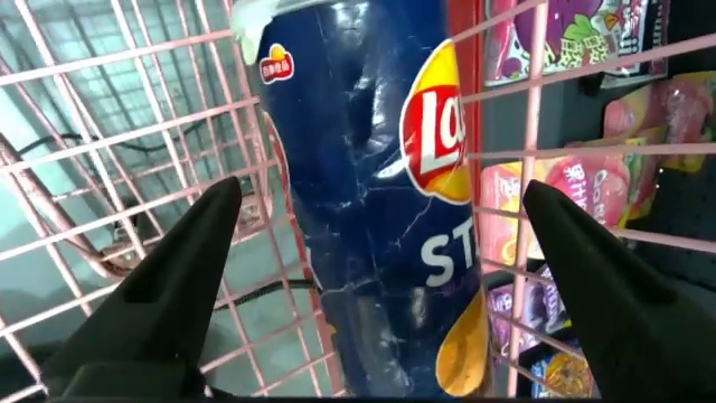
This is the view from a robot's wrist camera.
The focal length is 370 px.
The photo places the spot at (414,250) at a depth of 0.110 m.
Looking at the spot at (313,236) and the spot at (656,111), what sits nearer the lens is the spot at (313,236).
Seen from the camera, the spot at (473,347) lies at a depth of 0.128 m.
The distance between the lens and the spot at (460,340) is 0.123 m.
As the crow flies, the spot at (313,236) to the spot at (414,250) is 0.032 m.
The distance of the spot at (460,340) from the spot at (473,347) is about 0.009 m.
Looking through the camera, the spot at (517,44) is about 0.245 m away.
